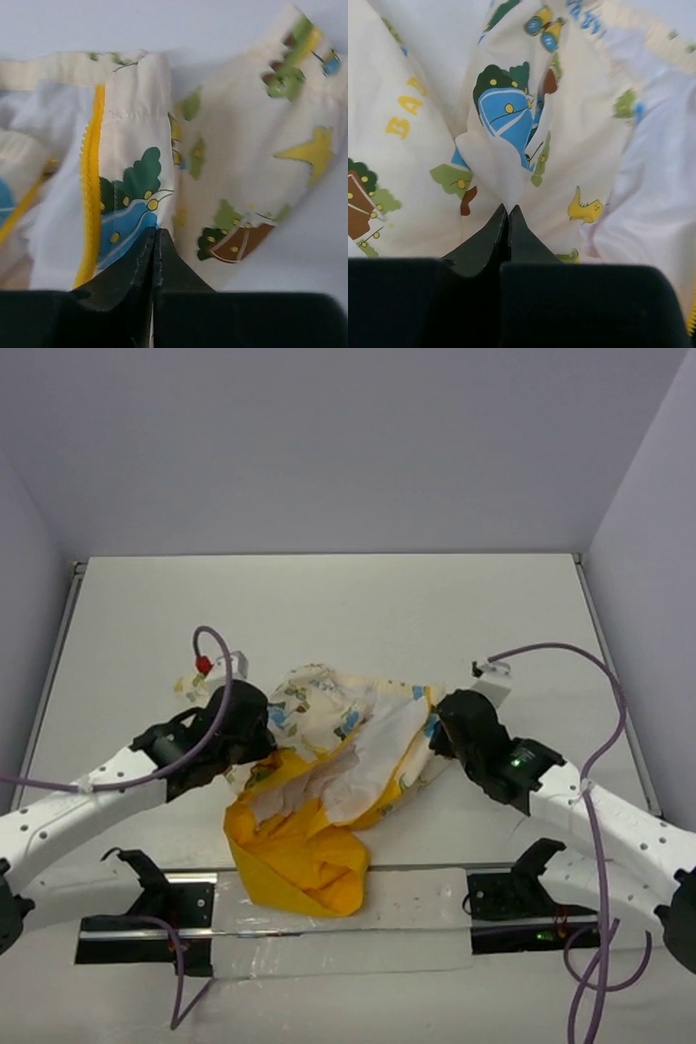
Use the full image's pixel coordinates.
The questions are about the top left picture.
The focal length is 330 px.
Is the gripper's aim off the yellow zipper teeth at pixel (92, 166) by no more than 1.7 cm?
no
Suppose you drive the end effector forward by 1.7 cm. Would you still come up short of the yellow zipper teeth at pixel (92, 166)?
yes
